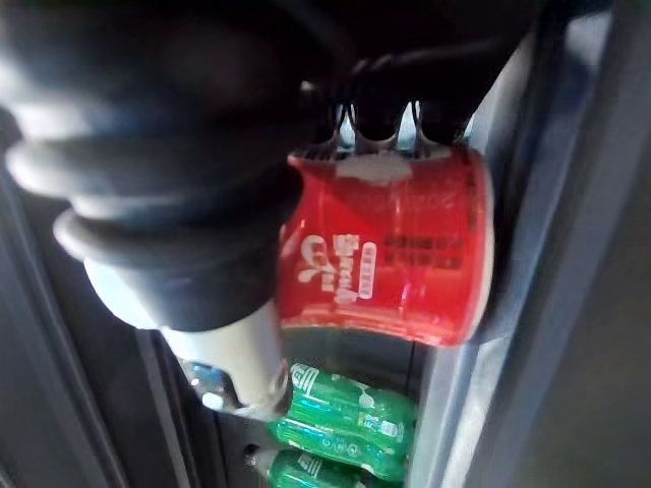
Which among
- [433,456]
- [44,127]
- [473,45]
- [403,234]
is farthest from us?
[433,456]

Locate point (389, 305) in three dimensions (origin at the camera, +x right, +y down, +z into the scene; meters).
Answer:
(0.021, 0.015, 0.092)

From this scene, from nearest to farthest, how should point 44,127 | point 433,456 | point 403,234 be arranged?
point 44,127 < point 403,234 < point 433,456

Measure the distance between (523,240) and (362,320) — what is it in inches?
2.21

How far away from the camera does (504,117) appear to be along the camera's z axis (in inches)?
3.98

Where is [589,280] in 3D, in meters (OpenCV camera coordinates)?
(0.075, 0.007, 0.085)

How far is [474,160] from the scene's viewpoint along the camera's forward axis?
0.313 ft

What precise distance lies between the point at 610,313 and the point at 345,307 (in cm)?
7.1

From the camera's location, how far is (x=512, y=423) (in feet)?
0.375

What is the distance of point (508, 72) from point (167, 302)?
11.7cm

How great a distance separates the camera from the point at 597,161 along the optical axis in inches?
2.99

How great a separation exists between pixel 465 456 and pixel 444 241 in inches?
4.43

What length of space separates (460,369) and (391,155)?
3.66 inches

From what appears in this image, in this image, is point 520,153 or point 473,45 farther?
point 520,153

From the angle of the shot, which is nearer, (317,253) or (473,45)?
(473,45)

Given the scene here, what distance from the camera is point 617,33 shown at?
0.215 ft

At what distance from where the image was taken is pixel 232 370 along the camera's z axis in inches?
3.09

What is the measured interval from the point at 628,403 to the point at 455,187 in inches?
2.97

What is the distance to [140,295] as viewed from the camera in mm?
64

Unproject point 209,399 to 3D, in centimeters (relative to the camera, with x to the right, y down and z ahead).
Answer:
(-2.9, 3.8, 8.2)

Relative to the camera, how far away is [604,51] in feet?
0.224

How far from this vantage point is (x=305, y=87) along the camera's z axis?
0.070 m

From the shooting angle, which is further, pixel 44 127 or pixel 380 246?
pixel 380 246
